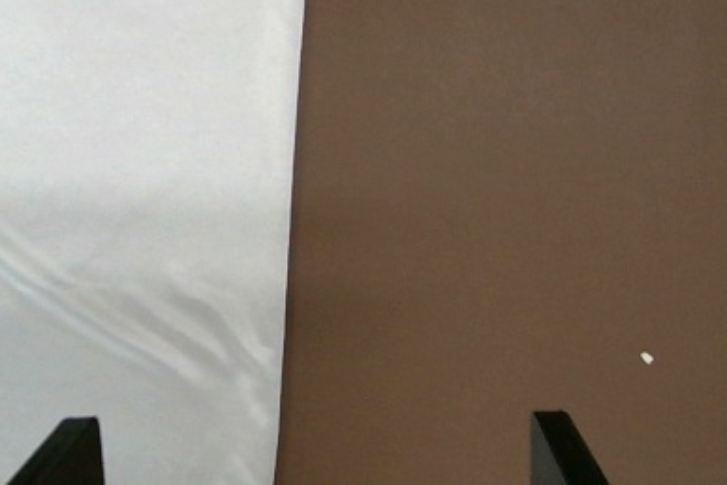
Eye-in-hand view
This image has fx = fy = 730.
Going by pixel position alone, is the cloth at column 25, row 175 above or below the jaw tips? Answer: above
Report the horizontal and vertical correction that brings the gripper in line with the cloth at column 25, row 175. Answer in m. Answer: 0.234 left; 0.005 up
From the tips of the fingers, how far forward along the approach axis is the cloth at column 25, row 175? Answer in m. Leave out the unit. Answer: 0.367
